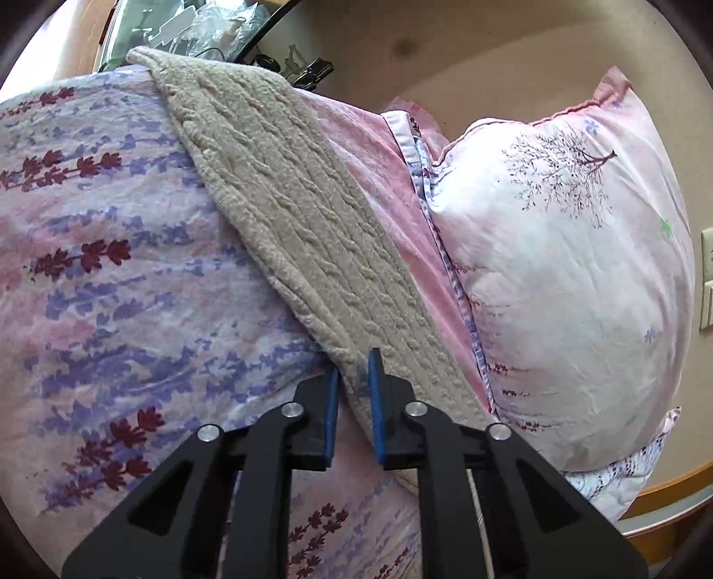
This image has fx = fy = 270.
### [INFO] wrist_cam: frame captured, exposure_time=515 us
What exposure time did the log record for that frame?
515 us

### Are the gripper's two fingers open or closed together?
The gripper's fingers are open, with a gap between them.

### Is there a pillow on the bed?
Yes, there is a pale pillow on the bed.

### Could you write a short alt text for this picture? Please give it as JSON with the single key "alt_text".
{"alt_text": "A black gripper over a bed with leaf-patterned bedding, a long strip of beige cable-knit fabric and a pale pillow"}

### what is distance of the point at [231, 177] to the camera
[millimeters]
About 98 millimeters

